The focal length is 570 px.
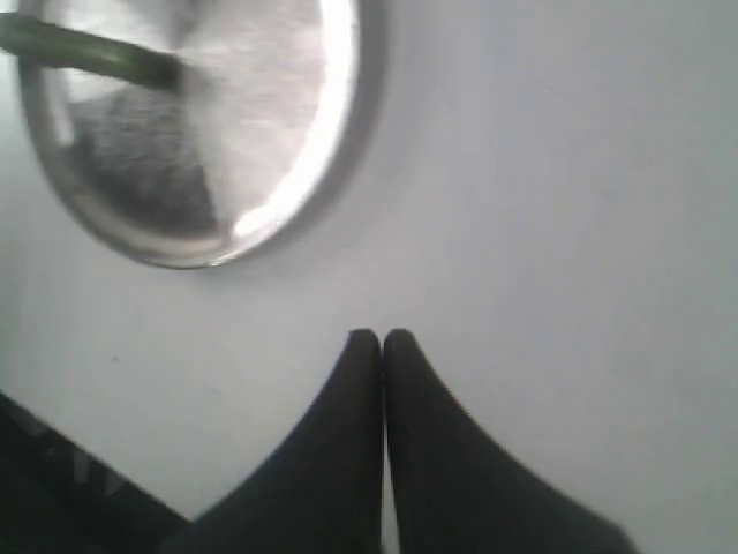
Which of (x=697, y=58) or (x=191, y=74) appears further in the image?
(x=191, y=74)

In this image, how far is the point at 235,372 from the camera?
1.106 feet

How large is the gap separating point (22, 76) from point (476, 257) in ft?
1.123

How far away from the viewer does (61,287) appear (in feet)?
1.301

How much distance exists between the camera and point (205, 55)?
0.337 meters

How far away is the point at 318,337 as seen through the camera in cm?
31.2

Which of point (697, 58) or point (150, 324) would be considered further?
point (150, 324)

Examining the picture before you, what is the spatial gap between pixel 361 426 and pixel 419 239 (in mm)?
199

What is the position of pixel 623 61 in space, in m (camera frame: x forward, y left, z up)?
(0.249, -0.111, 0.083)

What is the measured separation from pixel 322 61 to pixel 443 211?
0.105 metres

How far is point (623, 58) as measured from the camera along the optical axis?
249 mm

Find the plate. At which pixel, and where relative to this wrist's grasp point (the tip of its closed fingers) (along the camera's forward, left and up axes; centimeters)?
(290, 196), offset (19.2, 4.4, 6.4)

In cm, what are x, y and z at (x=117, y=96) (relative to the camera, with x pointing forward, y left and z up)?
(36.7, 16.0, 10.0)

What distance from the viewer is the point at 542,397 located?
264mm

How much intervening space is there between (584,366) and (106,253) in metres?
0.300

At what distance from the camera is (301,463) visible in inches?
3.08

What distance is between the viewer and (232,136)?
0.330m

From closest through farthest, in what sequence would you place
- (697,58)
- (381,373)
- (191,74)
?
1. (381,373)
2. (697,58)
3. (191,74)
